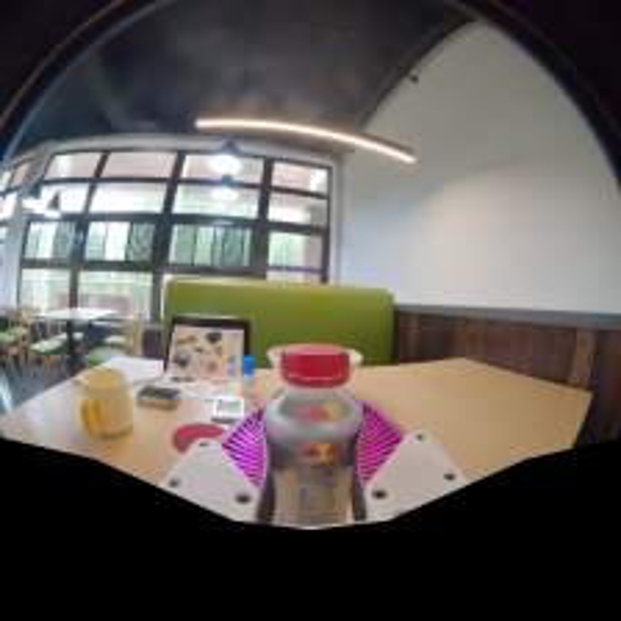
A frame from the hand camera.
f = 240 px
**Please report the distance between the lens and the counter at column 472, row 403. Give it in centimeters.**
42.1 cm.

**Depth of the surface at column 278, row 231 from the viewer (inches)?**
121.2 in.

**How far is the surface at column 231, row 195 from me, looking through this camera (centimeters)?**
213.7 cm.

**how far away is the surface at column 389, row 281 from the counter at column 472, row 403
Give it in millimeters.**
1607 mm.

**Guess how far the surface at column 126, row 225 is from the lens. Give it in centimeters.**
228.7 cm.

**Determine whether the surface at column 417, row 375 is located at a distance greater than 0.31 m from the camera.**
Yes.

